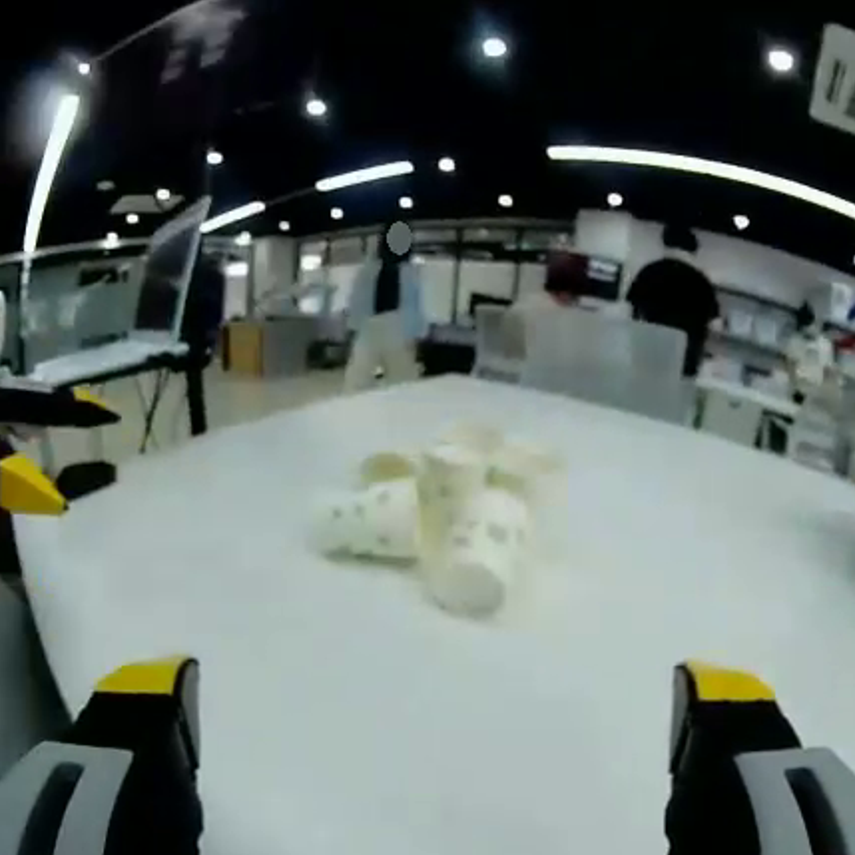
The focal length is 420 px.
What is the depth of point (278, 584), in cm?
31.3
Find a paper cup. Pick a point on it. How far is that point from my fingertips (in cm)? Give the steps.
Where the fingertips would meet: at (463, 652), depth ≈ 12.8 cm
Paper cup: at (371, 523), depth ≈ 33.4 cm
Ahead = object depth − fingertip depth = 33.4 − 12.8 = 20.6 cm
Right of the fingertips ≈ -5.7 cm
Down from the fingertips ≈ -2.1 cm
Distance = √(ahead² + right² + down²) = √(20.6² + (-5.7)² + (-2.1)²) = 21.5 cm
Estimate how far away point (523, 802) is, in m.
0.162
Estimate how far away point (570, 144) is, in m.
2.776
